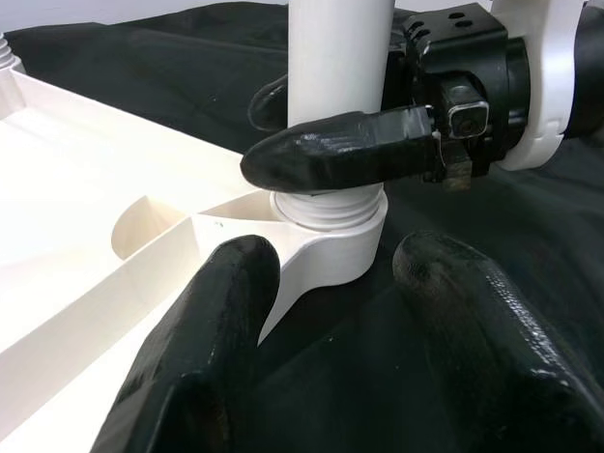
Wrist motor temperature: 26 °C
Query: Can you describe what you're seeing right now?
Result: A black robot gripper is holding a white tube at the rounded corner of a white panel on black cloth, with two of my own black fingers in the foreground.
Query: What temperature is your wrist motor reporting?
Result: 26 °C
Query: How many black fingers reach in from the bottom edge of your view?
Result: There are two black fingers at the bottom edge.
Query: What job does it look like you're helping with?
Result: Fitting a white leg onto a panel
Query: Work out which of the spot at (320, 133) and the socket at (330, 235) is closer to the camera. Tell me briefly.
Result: The spot at (320, 133).
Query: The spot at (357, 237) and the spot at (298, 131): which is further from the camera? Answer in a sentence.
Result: The farther one is the spot at (357, 237).
